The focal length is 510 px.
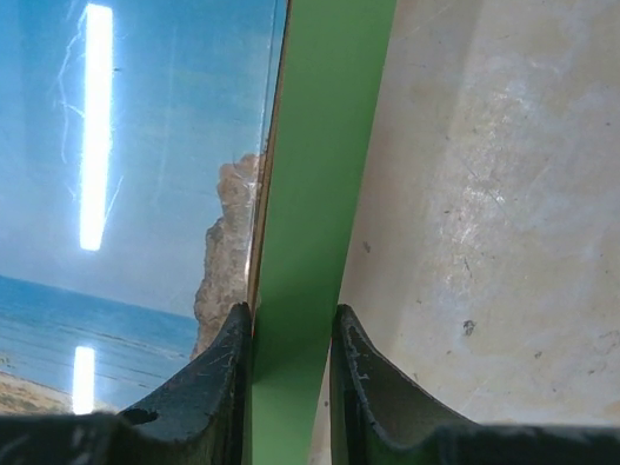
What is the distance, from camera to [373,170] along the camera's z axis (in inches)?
5.93

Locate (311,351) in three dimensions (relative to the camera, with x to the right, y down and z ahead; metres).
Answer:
(0.000, 0.033, 0.139)

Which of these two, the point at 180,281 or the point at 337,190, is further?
the point at 180,281

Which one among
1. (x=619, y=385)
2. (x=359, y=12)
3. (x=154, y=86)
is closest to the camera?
(x=359, y=12)

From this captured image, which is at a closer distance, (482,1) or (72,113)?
(482,1)

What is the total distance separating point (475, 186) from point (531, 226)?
0.070 ft

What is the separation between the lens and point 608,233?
0.150 metres

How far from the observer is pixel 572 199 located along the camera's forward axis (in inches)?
5.80

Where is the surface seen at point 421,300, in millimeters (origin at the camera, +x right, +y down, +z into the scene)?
(36, 22, 165)

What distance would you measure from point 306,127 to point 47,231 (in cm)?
10.3

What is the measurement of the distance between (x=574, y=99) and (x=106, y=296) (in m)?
0.159

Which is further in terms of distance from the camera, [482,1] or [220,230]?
[220,230]

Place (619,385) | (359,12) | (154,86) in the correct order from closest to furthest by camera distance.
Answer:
(359,12), (154,86), (619,385)

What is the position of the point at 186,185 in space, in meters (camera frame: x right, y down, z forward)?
(-0.038, -0.015, 0.159)

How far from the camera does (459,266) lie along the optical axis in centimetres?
15.9

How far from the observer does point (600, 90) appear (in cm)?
13.6

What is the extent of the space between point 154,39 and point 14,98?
0.160ft

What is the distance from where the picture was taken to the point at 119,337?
0.184 metres

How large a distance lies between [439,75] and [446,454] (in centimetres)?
12.1

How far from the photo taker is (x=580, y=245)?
0.152 m

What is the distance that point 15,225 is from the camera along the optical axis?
6.70 inches

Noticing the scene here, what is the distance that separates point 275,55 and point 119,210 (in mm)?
70

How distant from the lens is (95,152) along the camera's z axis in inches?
6.20
